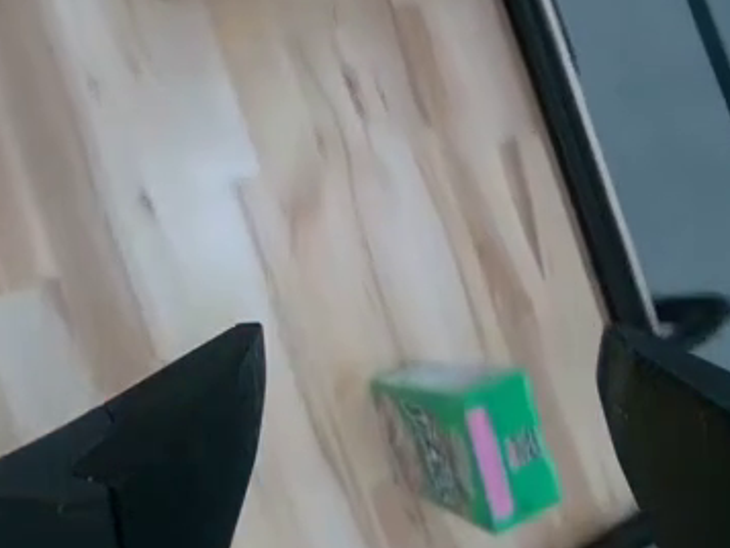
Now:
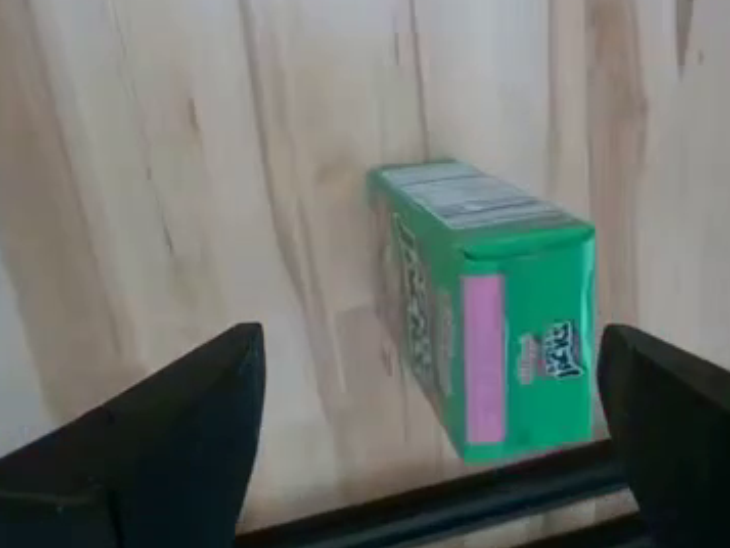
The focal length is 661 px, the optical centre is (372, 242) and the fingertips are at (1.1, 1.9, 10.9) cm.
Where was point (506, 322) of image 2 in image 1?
[494, 433]
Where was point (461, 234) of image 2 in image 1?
[453, 391]
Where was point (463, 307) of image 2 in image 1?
[468, 432]
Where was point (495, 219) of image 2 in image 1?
[467, 380]
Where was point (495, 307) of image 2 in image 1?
[487, 426]
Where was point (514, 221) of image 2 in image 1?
[478, 377]
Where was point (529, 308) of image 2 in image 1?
[504, 421]
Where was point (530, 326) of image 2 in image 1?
[508, 432]
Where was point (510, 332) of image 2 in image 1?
[498, 439]
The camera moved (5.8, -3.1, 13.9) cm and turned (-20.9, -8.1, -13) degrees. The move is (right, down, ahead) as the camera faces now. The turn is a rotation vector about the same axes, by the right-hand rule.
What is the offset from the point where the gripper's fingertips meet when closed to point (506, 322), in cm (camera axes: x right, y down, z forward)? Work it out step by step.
Same point in image 1: (494, 433)
Lens distortion: small
Without the rotation = (494, 433) rotated by (20.9, 8.1, 13) degrees = (567, 223)
Disparity in y = 223 − 322 = -99 px
Pixels from centre = 223 − 242 = -19 px
Depth = (focal length × move down − pixels from centre × move ahead) ÷ disparity = (661 × (-3.1) − (-19) × 13.9) ÷ (-99) = (-2049.1 − (-264.1)) ÷ (-99) = -1785 ÷ (-99) = 18.0 cm
Right of the camera = (x − centre x) × depth ÷ focal length = (506 − 372) × 18.0 ÷ 661 = 3.6 cm
Down from the camera = (y − centre y) × depth ÷ focal length = (322 − 242) × 18.0 ÷ 661 = 2.2 cm
From the fingertips = (right, down, depth) − fingertips = (3.6, 2.2, 18.0) − (1.1, 1.9, 10.9) = (2.5, 0.3, 7.1) cm
Is that point where the fingertips would close? no
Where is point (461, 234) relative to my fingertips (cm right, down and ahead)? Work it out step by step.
Same point in image 1: (453, 391)
Lens distortion: small
Without the rotation = (453, 391) rotated by (20.9, 8.1, 13) degrees = (539, 174)
Disparity in x = 539 − 461 = 78 px
Pixels from centre = 539 − 372 = 167 px
Depth = (focal length × move right − pixels from centre × move ahead) ÷ disparity = (661 × 5.8 − 167 × 13.9) ÷ 78 = (3833.8 − 2321.3) ÷ 78 = 1512.5 ÷ 78 = 19.4 cm
Right of the camera = (x − centre x) × depth ÷ focal length = (461 − 372) × 19.4 ÷ 661 = 2.6 cm
Down from the camera = (y − centre y) × depth ÷ focal length = (234 − 242) × 19.4 ÷ 661 = -0.2 cm
From the fingertips = (right, down, depth) − fingertips = (2.6, -0.2, 19.4) − (1.1, 1.9, 10.9) = (1.5, -2.1, 8.5) cm
Is that point where the fingertips would close? no
